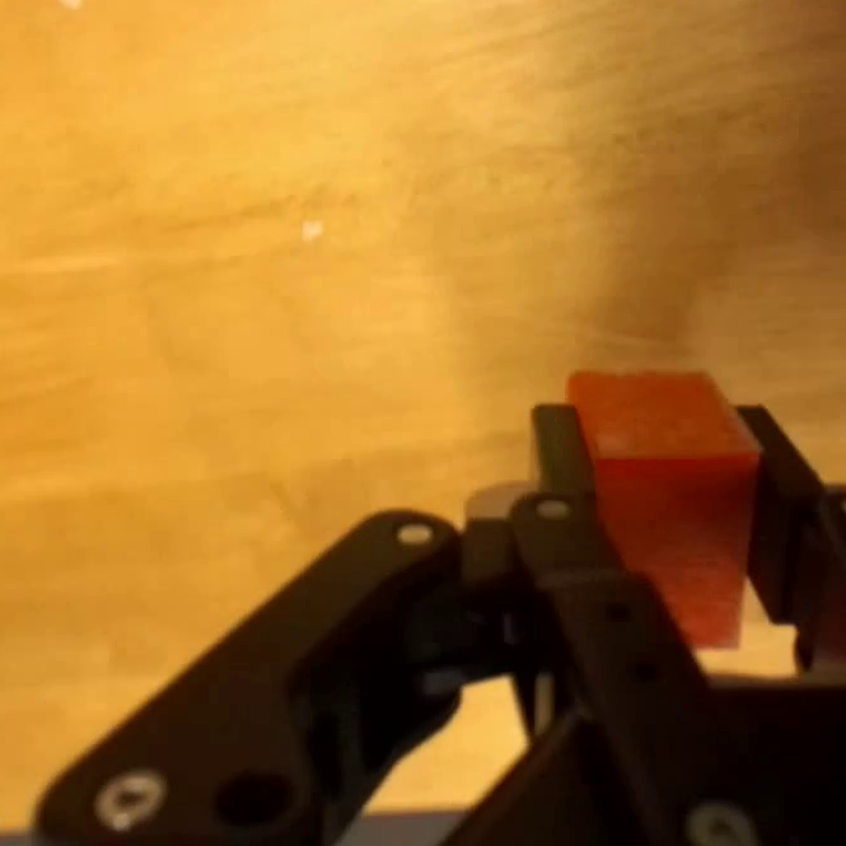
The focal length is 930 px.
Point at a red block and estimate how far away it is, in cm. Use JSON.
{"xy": [678, 518], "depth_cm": 14.7}
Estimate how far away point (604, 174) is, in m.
0.220
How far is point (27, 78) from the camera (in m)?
0.230
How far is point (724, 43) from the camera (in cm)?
20.3
